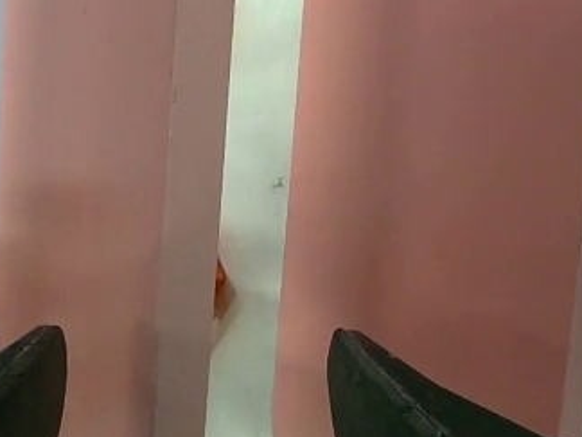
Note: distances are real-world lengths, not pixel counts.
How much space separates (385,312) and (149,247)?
193mm

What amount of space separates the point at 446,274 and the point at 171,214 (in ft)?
0.579

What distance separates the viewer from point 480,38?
0.994 ft

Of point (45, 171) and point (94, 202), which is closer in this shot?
point (94, 202)

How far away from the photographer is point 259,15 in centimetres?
48.7

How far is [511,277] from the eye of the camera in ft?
0.938

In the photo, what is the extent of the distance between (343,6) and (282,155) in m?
0.114

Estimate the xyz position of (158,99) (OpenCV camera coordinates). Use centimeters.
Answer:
(-3.1, -2.8, 16.6)

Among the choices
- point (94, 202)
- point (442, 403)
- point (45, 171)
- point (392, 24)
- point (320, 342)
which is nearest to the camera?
point (442, 403)

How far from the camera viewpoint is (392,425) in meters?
0.099

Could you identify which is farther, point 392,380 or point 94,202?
point 94,202

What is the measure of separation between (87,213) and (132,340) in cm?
4.6

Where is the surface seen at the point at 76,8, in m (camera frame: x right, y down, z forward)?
(-0.066, -0.065, 0.213)

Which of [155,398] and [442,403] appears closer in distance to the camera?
[442,403]

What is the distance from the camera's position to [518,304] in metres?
0.282

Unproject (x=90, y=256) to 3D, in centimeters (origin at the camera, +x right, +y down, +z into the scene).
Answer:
(-5.7, 1.1, 19.6)

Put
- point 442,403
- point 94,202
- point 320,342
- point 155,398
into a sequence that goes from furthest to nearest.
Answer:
point 320,342 > point 94,202 > point 155,398 > point 442,403

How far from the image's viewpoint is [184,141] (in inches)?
6.45

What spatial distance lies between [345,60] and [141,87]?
0.694 ft

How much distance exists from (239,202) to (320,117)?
0.422 feet

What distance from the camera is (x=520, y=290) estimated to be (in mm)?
282

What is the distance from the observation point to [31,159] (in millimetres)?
245

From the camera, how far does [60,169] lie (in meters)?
0.220
